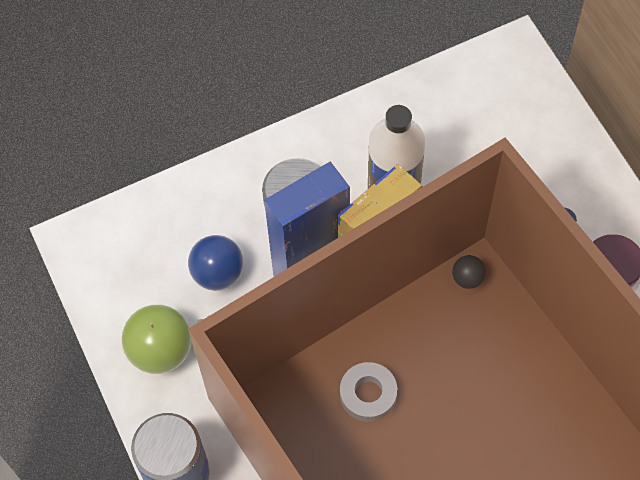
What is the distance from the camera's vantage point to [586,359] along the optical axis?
154.3 centimetres

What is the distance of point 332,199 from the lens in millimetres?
1435

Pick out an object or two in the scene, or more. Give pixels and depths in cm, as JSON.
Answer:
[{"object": "ball", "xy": [215, 262], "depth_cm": 155.4}]

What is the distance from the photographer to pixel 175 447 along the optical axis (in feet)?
4.63

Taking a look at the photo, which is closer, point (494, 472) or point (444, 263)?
point (494, 472)

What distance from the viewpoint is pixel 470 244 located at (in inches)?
63.72

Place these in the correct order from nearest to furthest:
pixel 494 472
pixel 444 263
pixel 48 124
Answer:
pixel 494 472 < pixel 444 263 < pixel 48 124

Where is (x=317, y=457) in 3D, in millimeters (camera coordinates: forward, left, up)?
(1513, 3, -247)

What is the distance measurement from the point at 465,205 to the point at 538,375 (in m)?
0.22

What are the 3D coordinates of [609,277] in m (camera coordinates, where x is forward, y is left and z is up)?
(1.366, -0.297, -0.038)

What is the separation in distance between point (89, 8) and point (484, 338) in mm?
1585

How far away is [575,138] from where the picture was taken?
168.9 centimetres

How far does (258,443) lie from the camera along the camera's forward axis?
133.9 cm

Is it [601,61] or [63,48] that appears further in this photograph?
[63,48]

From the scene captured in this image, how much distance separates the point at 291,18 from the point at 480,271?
1.39 m

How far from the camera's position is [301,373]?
1.56m

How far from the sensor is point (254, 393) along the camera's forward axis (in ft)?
5.08

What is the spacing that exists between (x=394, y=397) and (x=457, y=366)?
0.293 feet
